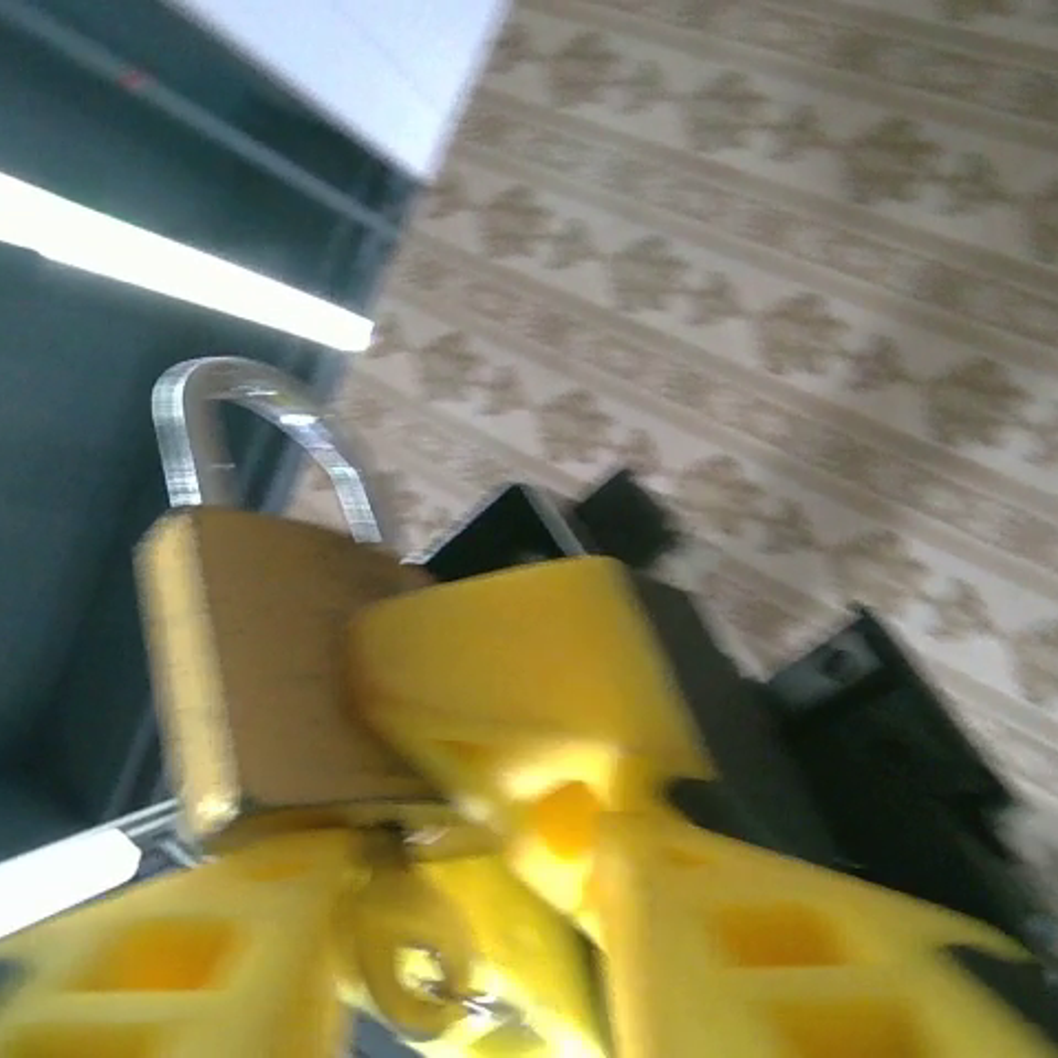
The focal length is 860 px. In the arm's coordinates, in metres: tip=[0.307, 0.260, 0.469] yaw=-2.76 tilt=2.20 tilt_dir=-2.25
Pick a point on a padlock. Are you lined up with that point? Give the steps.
Padlock: pixel (250, 596)
Going straight down, the gripper lands at: (475, 856)
Gap right in the image ≈ 0.002 m
Gap up in the image ≈ -0.016 m (measured in the arm's xy plane; from this camera angle, the point appears above the landing spot)
Image right, in the arm's axes = (cos(yaw), sin(yaw)) = (cos(-2.76), sin(-2.76)) = (-0.928, -0.372)
Image up, in the arm's axes = (-sin(yaw), cos(yaw)) = (0.372, -0.928)
Move = gap right × image right + gap up × image up = 0.002 × (-0.928, -0.372) + (-0.016) × (0.372, -0.928) = (-0.008, 0.014) m
Target = tip + move = (0.307, 0.260) + (-0.008, 0.014) = (0.299, 0.274) m
Distance to move = √((-0.008)² + 0.014²) = 0.016 m
Lined up (within 0.02 m)? 0.016 < 0.02, so yes
